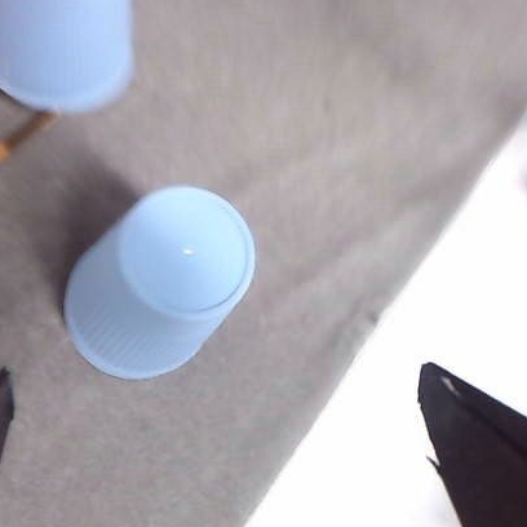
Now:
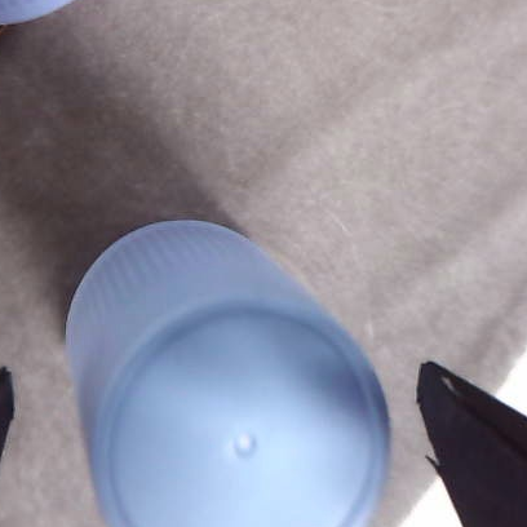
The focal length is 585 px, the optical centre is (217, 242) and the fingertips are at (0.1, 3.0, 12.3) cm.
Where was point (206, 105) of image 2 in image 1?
[161, 176]
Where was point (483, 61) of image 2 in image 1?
[326, 169]
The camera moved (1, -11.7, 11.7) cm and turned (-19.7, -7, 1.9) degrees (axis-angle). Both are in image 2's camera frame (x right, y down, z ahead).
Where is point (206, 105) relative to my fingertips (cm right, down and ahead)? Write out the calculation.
In image 1: (161, 176)
Lens distortion: small
With the camera's turn undone = (161, 176) rotated by (19.7, 7, -1.9) degrees = (225, -43)
Parallax in y = -43 - 105 = -148 px
Pixels from centre = -43 - 242 = -285 px
Depth = (focal length * move down - pixels from centre * move ahead) / parallax = (585 * (-11.7) - (-285) * 11.7) / (-148) = (-6844.5 - (-3334.5)) / (-148) = -3510 / (-148) = 23.7 cm
Right of the camera = (x - centre x) * depth / focal length = (206 - 217) * 23.7 / 585 = -0.4 cm
Down from the camera = (y - centre y) * depth / focal length = (105 - 242) * 23.7 / 585 = -5.6 cm
Offset = (right, down, depth) - fingertips = (-0.4, -5.6, 23.7) - (0.1, 3.0, 12.3) = (-0.5, -8.6, 11.4) cm
Between the fingers? no
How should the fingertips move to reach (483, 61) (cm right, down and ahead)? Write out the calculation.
In image 1: (326, 169)
Lens distortion: small
With the camera's turn undone = (326, 169) rotated by (19.7, 7, -1.9) degrees = (414, -66)
Parallax in y = -66 - 61 = -127 px
Pixels from centre = -66 - 242 = -308 px
Depth = (focal length * move down - pixels from centre * move ahead) / parallax = (585 * (-11.7) - (-308) * 11.7) / (-127) = (-6844.5 - (-3603.6)) / (-127) = -3240.9 / (-127) = 25.5 cm
Right of the camera = (x - centre x) * depth / focal length = (483 - 217) * 25.5 / 585 = 11.6 cm
Down from the camera = (y - centre y) * depth / focal length = (61 - 242) * 25.5 / 585 = -7.9 cm
Offset = (right, down, depth) - fingertips = (11.6, -7.9, 25.5) - (0.1, 3.0, 12.3) = (11.5, -10.9, 13.2) cm
Between the fingers? no
